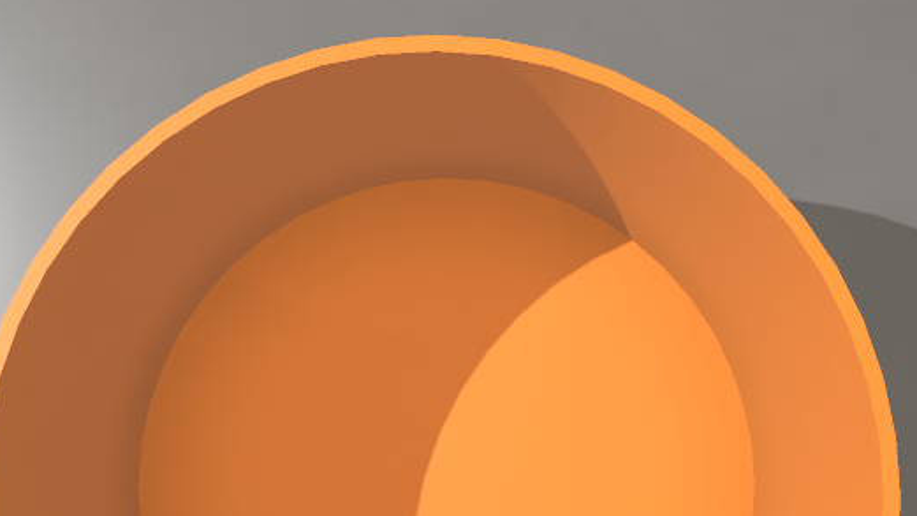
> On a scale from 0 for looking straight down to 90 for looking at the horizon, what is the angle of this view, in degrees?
7
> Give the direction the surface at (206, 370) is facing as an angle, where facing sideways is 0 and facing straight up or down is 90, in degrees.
90
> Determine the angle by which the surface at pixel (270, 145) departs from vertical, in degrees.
1
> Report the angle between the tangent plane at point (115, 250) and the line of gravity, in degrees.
1
